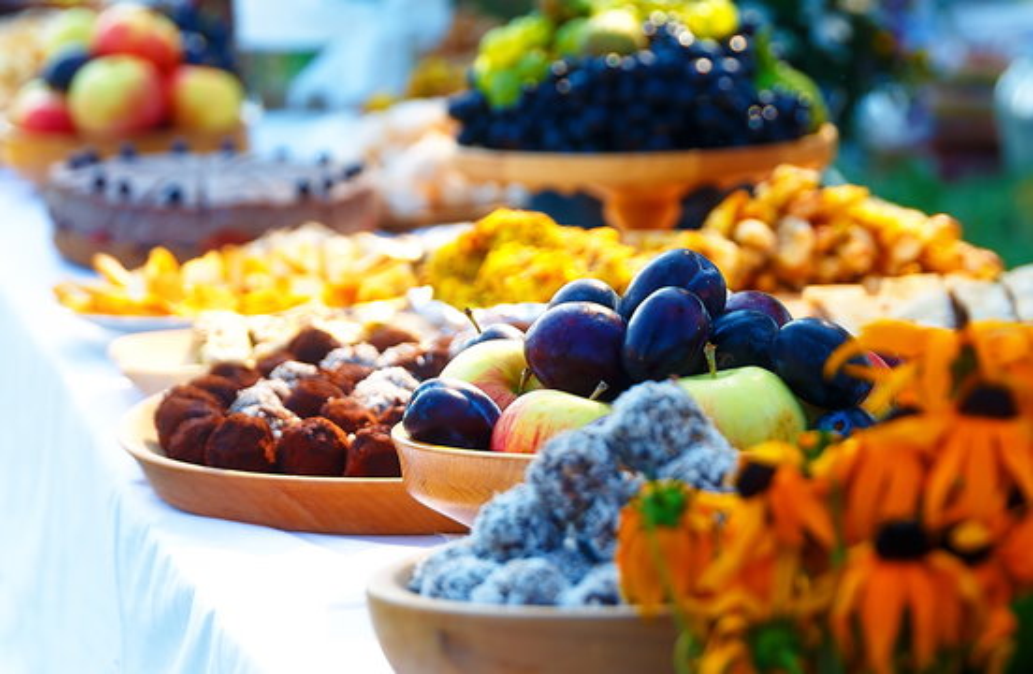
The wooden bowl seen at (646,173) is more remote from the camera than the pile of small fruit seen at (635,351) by 0.83 metres.
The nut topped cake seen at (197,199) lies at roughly 1.99 metres from the camera.
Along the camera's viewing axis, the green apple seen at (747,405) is 1.13 metres out.
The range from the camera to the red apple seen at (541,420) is 1.15 metres.
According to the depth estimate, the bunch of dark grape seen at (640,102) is 2.00 metres from the camera.
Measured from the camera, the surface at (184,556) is 1.23 metres away.
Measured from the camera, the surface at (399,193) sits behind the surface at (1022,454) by 1.31 metres.
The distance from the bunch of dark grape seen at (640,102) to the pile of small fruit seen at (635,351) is 0.87 metres.
